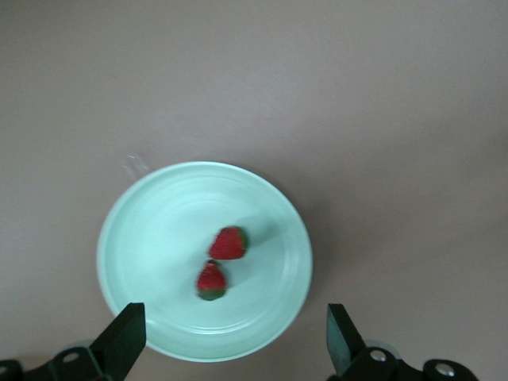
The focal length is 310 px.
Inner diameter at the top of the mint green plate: 19.1 cm
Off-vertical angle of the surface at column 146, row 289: 72 degrees
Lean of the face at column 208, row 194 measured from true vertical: 81 degrees
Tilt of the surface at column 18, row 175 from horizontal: 0 degrees
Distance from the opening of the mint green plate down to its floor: 1.9 cm
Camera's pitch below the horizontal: 82 degrees
